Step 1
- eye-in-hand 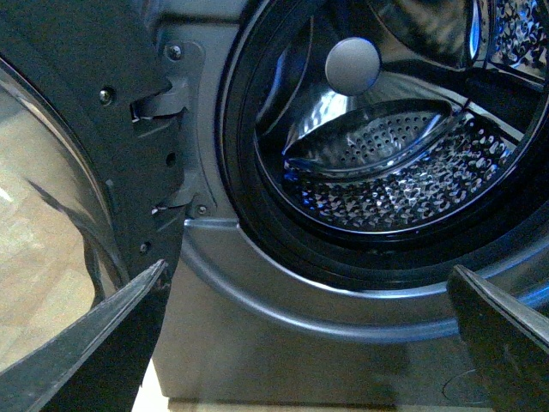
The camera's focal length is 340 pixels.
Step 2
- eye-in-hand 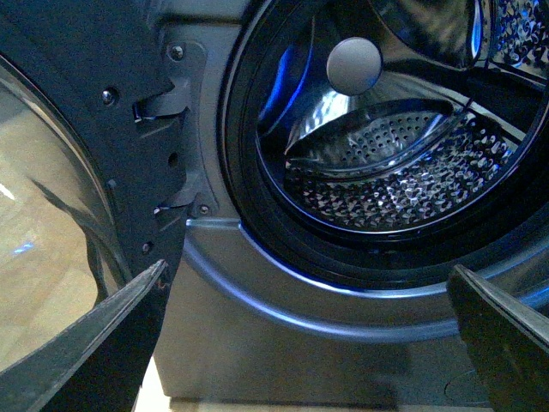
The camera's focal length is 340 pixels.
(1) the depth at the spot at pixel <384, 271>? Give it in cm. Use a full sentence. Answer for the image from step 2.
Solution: The spot at pixel <384, 271> lies at roughly 42.9 centimeters from the camera.
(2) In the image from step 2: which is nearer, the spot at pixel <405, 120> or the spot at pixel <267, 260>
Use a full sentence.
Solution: The nearer to the camera, of the spot at pixel <405, 120> and the spot at pixel <267, 260>, is the spot at pixel <267, 260>.
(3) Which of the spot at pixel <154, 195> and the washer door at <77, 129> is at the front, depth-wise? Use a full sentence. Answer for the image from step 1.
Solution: Of the washer door at <77, 129> and the spot at pixel <154, 195>, the one nearer the lens is the washer door at <77, 129>.
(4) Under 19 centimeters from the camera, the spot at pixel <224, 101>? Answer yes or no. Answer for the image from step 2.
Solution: No
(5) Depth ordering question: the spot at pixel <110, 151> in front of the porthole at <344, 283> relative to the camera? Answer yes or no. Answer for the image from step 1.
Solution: Yes
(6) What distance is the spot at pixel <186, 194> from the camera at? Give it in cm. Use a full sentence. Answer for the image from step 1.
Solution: The spot at pixel <186, 194> lies at roughly 31.6 centimeters from the camera.
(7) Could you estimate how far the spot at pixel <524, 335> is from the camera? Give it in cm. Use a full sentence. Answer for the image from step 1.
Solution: The spot at pixel <524, 335> has a depth from the camera of 7.1 centimeters.
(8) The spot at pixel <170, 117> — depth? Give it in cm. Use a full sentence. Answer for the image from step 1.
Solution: The spot at pixel <170, 117> appears at a camera distance of 27.1 centimeters.
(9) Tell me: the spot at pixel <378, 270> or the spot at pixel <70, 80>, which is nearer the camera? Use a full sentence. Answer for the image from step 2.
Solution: Comparing the spot at pixel <378, 270> and the spot at pixel <70, 80>, the smaller distance from the camera belongs to the spot at pixel <70, 80>.
